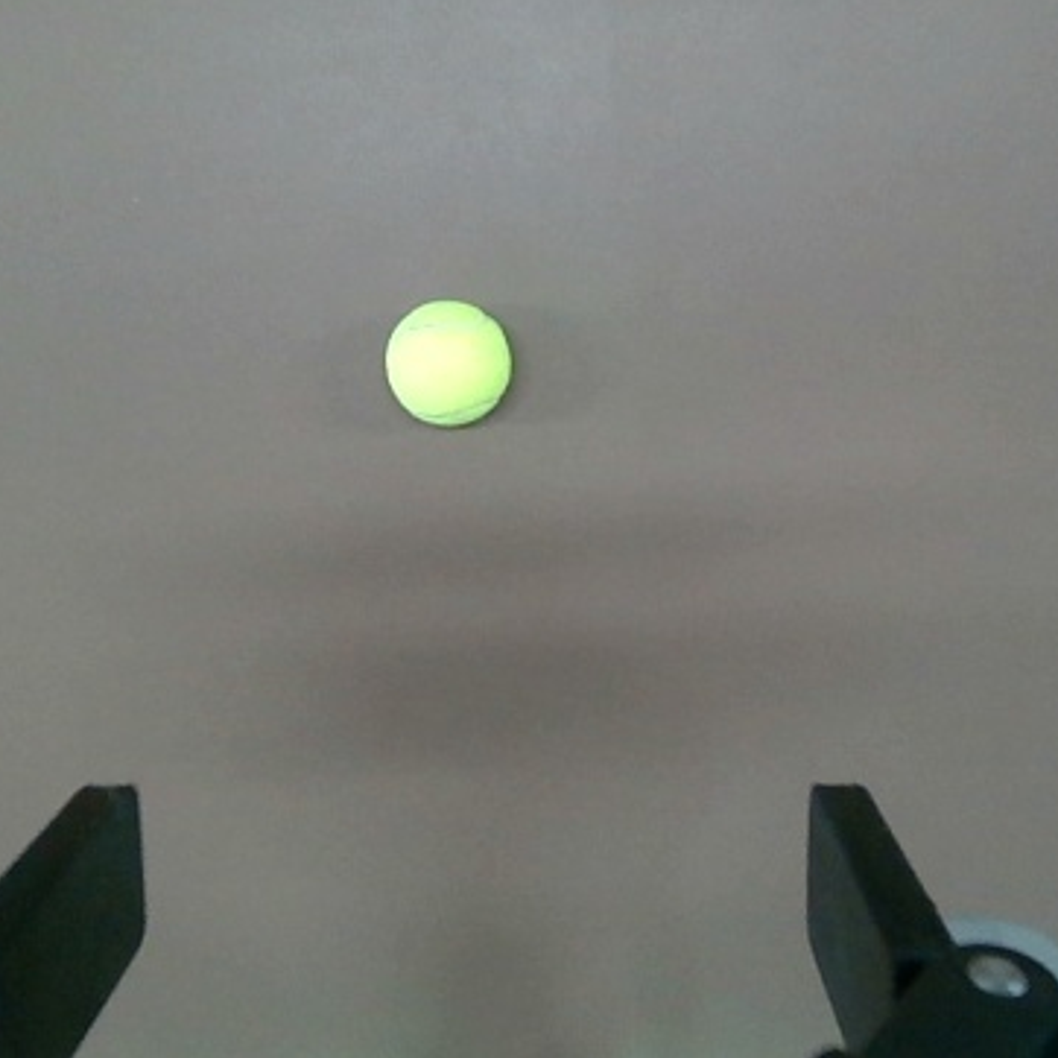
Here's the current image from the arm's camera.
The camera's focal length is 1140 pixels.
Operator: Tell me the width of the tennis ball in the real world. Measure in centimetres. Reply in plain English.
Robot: The tennis ball: about 6.8 cm.
